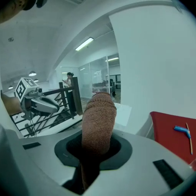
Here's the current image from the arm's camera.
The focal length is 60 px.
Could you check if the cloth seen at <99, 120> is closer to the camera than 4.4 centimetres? no
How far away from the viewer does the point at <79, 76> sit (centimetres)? Close to 427.1 centimetres.
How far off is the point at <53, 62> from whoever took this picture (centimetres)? It's roughly 197.8 centimetres from the lens.
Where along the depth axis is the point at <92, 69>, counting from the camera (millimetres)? Estimated at 3339 millimetres.
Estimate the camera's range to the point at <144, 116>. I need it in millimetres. Around 591 millimetres.
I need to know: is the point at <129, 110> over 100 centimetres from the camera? no
